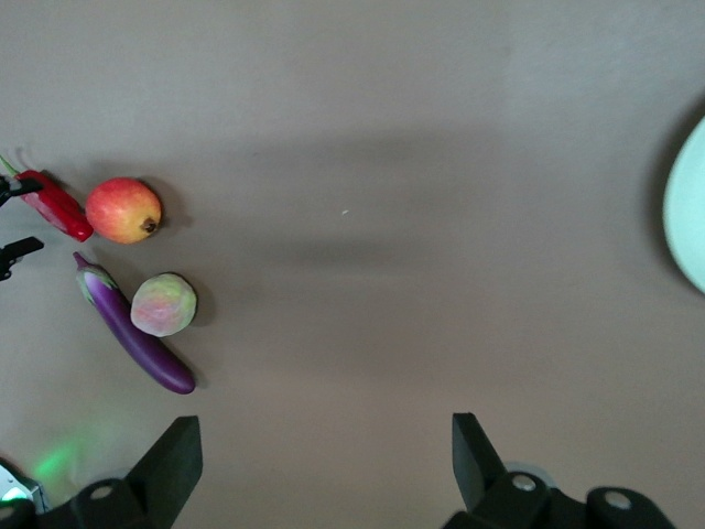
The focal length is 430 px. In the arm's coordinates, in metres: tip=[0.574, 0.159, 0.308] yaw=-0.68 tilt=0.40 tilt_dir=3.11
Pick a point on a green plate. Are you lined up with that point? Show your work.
Green plate: at (684, 201)
Going straight down, the gripper lands at: (436, 225)
Gap right in the image ≈ 0.209 m
Gap up in the image ≈ 0.039 m
Image right, in the arm's axes = (cos(yaw), sin(yaw)) = (cos(-0.68), sin(-0.68)) = (0.778, -0.629)
Image up, in the arm's axes = (-sin(yaw), cos(yaw)) = (0.629, 0.778)
Move = gap right × image right + gap up × image up = 0.209 × (0.778, -0.629) + 0.039 × (0.629, 0.778) = (0.187, -0.101) m
Target = tip + move = (0.574, 0.159) + (0.187, -0.101) = (0.761, 0.058) m
Length of the move = √(0.187² + (-0.101)²) = 0.213 m
Lined up (within 0.02 m)? 0.213 ≥ 0.02, so no
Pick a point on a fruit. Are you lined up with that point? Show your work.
Fruit: at (123, 209)
Going straight down, the gripper lands at: (436, 225)
Gap right in the image ≈ -0.341 m
Gap up in the image ≈ 0.010 m
Image right, in the arm's axes = (cos(yaw), sin(yaw)) = (cos(-0.68), sin(-0.68)) = (0.778, -0.629)
Image up, in the arm's axes = (-sin(yaw), cos(yaw)) = (0.629, 0.778)
Move = gap right × image right + gap up × image up = -0.341 × (0.778, -0.629) + 0.010 × (0.629, 0.778) = (-0.259, 0.222) m
Target = tip + move = (0.574, 0.159) + (-0.259, 0.222) = (0.315, 0.381) m
Length of the move = √((-0.259)² + 0.222²) = 0.341 m
Lined up (within 0.02 m)? 0.341 ≥ 0.02, so no
